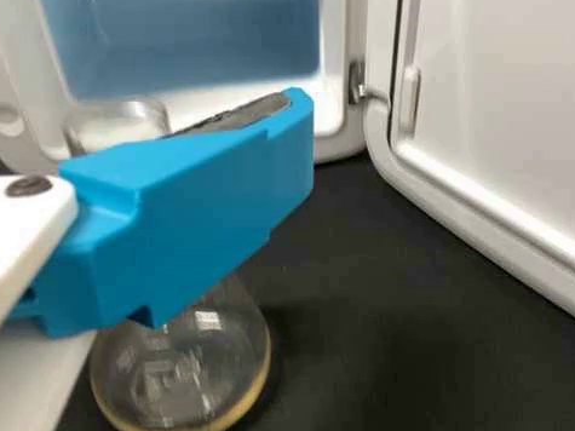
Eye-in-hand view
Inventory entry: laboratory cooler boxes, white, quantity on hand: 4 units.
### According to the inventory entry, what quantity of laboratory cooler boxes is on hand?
The quantity on hand is 4 units.

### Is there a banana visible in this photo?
No

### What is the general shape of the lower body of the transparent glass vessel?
Conical with a rounded base

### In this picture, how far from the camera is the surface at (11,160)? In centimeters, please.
Approximately 36.7 centimetres.

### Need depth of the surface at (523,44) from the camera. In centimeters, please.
Approximately 23.8 centimetres.

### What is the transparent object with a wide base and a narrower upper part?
It is a glass laboratory flask.

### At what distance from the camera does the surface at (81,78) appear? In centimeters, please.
Approximately 43.8 centimetres.

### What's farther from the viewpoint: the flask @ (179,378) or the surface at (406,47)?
The surface at (406,47).

